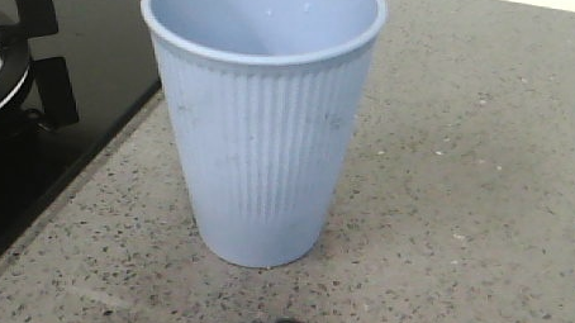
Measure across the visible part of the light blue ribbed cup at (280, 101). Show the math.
Physical size ≈ 6.9 cm
Opposite edges: (173, 129), (363, 80)
Apparent size = √((363 - 173)² + (129 - 80)²) = 196 px
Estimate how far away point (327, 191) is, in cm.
24.3
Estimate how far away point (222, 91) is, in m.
0.19
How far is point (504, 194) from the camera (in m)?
0.30
